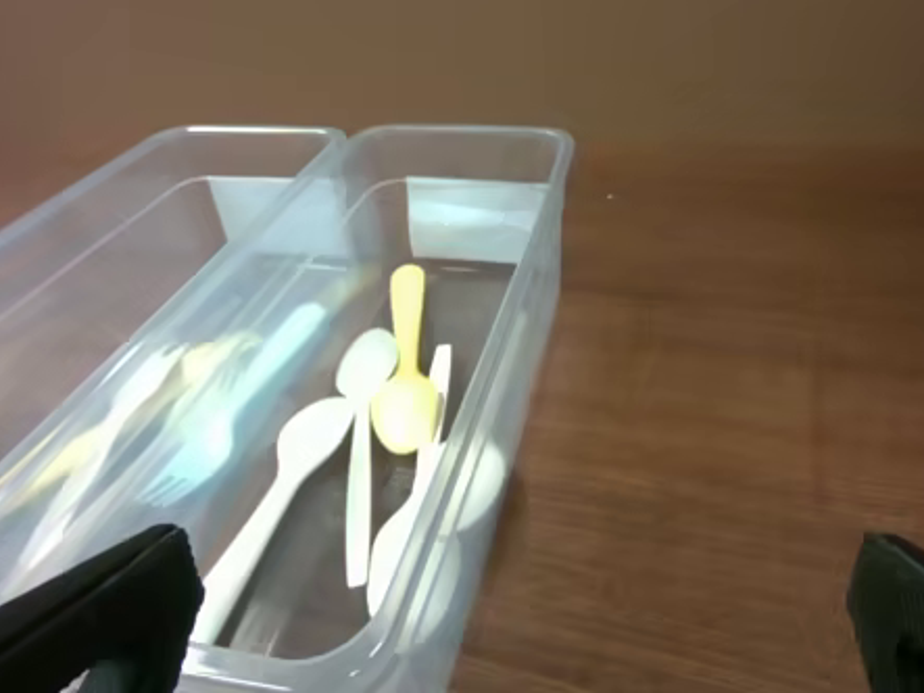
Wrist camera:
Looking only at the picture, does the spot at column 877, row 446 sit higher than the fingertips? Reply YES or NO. YES
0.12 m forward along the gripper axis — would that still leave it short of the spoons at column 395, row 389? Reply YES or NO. YES
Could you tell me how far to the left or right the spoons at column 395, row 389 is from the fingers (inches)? 2.6 left
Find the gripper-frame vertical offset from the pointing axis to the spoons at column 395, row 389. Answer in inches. 4.1 down
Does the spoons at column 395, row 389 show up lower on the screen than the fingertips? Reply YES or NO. NO
